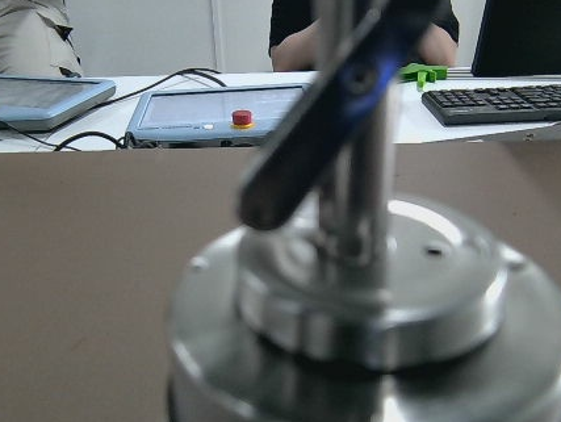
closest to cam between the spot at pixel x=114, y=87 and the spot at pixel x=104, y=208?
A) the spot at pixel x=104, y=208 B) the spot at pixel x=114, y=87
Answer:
A
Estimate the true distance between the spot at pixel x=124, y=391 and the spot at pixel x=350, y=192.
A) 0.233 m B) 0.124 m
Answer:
A
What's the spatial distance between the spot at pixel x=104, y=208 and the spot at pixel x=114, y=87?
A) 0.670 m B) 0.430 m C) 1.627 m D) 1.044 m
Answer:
A
